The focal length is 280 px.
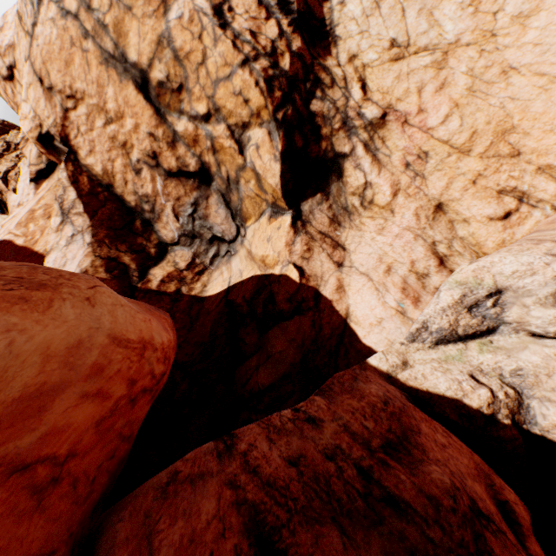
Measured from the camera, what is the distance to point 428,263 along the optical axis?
384 inches

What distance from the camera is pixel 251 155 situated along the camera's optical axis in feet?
38.5

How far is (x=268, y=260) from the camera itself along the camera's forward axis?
1188 cm

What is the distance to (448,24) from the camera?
11.3m

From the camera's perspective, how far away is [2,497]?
336 cm

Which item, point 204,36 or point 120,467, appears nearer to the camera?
point 120,467

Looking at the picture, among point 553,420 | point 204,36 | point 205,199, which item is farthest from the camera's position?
point 205,199

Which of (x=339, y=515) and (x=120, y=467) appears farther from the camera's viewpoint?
(x=120, y=467)

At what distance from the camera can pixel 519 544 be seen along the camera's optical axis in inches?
168

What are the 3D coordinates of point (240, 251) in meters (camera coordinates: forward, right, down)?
(13.86, -1.88, -1.32)

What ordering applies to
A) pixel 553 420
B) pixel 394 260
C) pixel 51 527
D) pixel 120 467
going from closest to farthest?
1. pixel 51 527
2. pixel 120 467
3. pixel 553 420
4. pixel 394 260

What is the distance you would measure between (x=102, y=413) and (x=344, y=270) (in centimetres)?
849

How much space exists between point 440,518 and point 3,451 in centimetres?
568

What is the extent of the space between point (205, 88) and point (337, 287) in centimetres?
969

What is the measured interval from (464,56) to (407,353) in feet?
39.6

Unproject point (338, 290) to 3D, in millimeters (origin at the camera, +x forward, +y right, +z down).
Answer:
(9766, 2121, 443)

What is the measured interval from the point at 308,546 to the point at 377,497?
3.85 feet

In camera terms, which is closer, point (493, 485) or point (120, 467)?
point (493, 485)

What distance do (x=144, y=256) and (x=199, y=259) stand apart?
106 inches

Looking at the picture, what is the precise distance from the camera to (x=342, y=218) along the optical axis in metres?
12.2

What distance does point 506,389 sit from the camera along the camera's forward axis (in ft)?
21.6

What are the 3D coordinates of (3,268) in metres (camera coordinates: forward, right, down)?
(4.41, -4.34, -0.14)

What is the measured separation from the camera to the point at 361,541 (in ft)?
12.6
